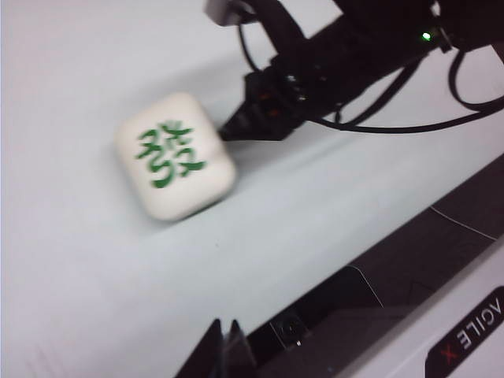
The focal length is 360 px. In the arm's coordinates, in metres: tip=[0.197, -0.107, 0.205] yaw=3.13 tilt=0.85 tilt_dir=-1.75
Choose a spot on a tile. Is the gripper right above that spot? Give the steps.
Tile: pixel (174, 154)
Going straight down, the gripper lands at: (192, 315)
Gap right in the image ≈ -0.030 m
Gap up in the image ≈ 0.132 m
Image right, in the arm's axes = (cos(yaw), sin(yaw)) = (cos(3.13), sin(3.13)) = (-1.000, 0.012)
Image up, in the arm's axes = (-sin(yaw), cos(yaw)) = (-0.012, -1.000)
Move = gap right * image right + gap up * image up = -0.030 * (-1.000, 0.012) + 0.132 * (-0.012, -1.000) = (0.028, -0.132) m
Goal = tip + move = (0.197, -0.107) + (0.028, -0.132) = (0.225, -0.239) m
Length of the move = sqrt(0.028^2 + (-0.132)^2) = 0.135 m
Lined up (within 0.02 m)? 0.135 >= 0.02, so no
